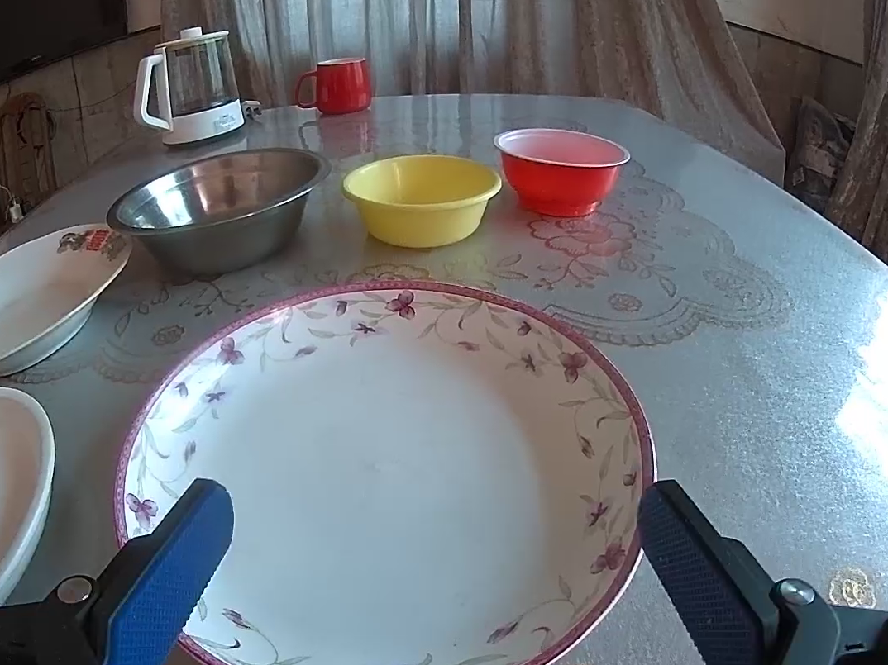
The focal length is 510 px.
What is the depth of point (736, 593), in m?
0.063
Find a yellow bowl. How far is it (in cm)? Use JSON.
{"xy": [425, 183], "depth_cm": 40.7}
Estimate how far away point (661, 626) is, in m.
0.141
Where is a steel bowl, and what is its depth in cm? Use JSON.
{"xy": [222, 229], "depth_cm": 29.3}
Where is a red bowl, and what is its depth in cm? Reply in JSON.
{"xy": [562, 173], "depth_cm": 36.3}
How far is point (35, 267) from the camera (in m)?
0.323
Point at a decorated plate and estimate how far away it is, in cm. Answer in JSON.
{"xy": [434, 463], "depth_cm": 20.0}
